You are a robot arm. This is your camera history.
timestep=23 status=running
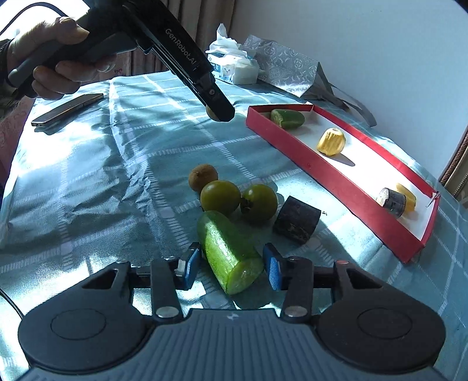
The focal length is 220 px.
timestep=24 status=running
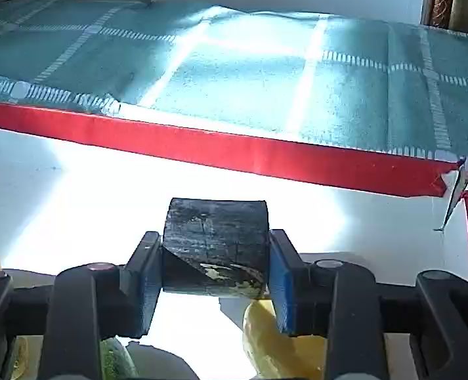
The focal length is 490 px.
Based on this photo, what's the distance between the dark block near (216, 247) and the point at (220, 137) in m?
0.097 metres
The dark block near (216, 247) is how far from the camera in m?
0.132 metres
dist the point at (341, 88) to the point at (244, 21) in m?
0.113 metres
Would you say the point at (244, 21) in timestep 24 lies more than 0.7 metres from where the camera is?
no
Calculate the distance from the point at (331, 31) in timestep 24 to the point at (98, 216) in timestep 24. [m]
0.252 metres
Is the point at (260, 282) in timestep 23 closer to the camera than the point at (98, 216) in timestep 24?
yes
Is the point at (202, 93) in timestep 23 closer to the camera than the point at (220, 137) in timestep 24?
yes
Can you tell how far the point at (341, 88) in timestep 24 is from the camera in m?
0.314 metres
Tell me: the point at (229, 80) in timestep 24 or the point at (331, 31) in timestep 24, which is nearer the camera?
the point at (229, 80) in timestep 24
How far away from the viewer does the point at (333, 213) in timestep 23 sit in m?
0.227 metres
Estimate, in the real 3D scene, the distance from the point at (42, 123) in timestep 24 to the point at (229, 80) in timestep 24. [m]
0.130 metres
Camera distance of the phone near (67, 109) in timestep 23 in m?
0.309 metres
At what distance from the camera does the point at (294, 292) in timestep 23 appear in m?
0.067 metres
